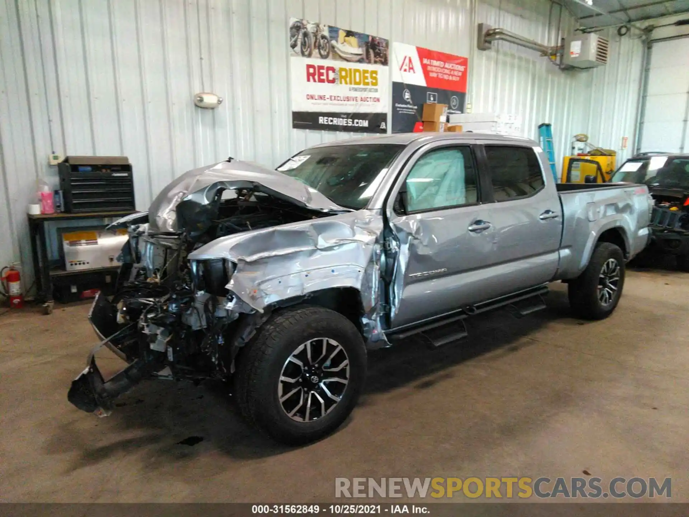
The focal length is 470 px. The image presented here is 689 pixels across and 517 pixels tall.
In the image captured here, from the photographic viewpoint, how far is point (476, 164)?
3.49 metres

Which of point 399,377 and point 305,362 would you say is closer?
point 305,362

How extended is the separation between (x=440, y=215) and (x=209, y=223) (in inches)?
58.8

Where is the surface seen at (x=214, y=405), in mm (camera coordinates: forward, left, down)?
(3047, 842, 957)

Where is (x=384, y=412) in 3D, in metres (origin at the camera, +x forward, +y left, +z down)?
(2.97, -0.26, 0.97)

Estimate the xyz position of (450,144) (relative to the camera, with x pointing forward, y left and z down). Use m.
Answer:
(3.38, -0.76, -0.82)

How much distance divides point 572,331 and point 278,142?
14.7ft

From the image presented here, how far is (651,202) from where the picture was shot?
5188 millimetres

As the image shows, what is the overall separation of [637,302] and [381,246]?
162 inches

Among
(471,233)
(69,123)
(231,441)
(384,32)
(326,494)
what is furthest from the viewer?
(384,32)

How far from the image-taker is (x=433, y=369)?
3.62 meters

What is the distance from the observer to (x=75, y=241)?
5.04 m

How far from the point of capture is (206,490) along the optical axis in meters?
2.25

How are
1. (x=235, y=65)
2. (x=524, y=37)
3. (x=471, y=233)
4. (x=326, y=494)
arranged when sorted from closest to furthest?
(x=326, y=494), (x=471, y=233), (x=235, y=65), (x=524, y=37)

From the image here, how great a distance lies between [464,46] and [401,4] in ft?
6.11

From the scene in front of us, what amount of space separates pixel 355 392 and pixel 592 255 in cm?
295

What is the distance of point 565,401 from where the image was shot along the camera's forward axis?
3115 millimetres

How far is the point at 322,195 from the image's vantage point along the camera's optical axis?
9.61 ft

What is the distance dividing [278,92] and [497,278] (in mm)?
4399

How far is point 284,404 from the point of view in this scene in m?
2.56

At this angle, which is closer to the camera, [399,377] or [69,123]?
[399,377]

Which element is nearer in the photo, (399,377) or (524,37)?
(399,377)

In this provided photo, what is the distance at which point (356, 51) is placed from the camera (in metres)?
7.32
